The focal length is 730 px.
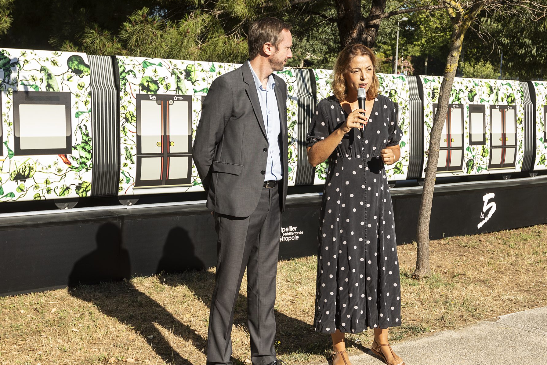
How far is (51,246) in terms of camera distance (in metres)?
6.07

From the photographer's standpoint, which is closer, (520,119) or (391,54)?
(520,119)

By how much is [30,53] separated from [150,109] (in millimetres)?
1148

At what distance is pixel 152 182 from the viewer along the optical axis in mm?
6868

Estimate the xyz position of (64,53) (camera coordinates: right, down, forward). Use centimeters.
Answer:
(-183, -113, 646)

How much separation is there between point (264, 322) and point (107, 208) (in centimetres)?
314

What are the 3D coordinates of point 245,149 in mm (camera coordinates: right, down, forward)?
(-142, -168, 3676)

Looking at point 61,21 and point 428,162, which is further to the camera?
point 61,21

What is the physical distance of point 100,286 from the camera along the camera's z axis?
247 inches

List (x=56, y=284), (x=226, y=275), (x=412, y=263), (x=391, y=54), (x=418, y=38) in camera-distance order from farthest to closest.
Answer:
1. (x=391, y=54)
2. (x=418, y=38)
3. (x=412, y=263)
4. (x=56, y=284)
5. (x=226, y=275)

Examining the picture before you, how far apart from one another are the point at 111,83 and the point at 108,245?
1471 millimetres

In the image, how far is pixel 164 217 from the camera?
6617 millimetres

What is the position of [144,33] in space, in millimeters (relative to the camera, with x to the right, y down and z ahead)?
(-1644, -1912, 9364)

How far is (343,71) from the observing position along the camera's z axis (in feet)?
13.4

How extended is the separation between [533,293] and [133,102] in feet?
13.0

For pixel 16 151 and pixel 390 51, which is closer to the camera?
pixel 16 151

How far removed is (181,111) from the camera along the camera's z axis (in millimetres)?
6978

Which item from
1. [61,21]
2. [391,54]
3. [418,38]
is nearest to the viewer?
[61,21]

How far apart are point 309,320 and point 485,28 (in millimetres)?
7579

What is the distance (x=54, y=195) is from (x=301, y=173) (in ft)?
8.50

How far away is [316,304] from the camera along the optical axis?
13.8ft

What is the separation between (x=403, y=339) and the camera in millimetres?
4808

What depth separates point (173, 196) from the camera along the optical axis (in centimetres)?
737
